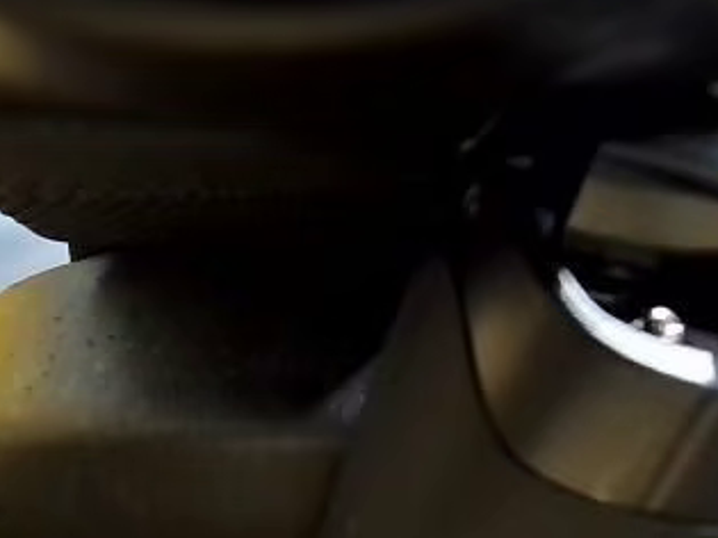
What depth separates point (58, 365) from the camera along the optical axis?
78 mm

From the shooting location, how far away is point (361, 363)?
0.073m

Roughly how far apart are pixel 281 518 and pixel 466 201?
3.3 cm

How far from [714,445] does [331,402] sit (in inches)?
1.22

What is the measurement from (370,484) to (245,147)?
0.034 metres

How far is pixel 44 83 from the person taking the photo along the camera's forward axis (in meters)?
0.054

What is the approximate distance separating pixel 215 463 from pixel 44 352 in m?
0.034

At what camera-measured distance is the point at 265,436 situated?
0.060 meters

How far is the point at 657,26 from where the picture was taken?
0.182ft

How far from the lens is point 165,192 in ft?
0.206

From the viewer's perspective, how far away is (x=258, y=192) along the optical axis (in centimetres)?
6.3

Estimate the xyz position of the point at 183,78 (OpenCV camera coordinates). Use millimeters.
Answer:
(-13, -14, 54)

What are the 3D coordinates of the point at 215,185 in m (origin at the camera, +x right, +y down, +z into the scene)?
(-0.013, -0.007, 0.062)

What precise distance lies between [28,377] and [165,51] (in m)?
0.047

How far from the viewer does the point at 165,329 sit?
77 millimetres

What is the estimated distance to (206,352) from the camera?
0.069 metres

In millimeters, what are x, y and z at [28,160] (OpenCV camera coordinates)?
(-29, -9, 60)

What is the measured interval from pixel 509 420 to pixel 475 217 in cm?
1.7
